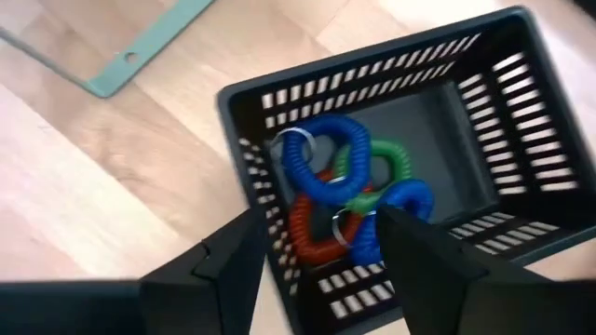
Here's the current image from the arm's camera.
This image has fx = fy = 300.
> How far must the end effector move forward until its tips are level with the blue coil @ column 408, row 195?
1.8 inches.
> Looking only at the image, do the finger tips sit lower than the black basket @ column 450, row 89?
Yes.
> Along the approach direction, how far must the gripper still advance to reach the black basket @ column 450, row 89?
3.9 inches from the fingertips.
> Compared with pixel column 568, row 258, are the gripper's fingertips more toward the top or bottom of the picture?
The gripper's fingertips are nearer the top of the picture than pixel column 568, row 258.
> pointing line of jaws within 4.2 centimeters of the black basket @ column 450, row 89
no
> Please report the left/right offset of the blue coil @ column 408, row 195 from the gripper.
Estimate: 1.9 inches to the right.
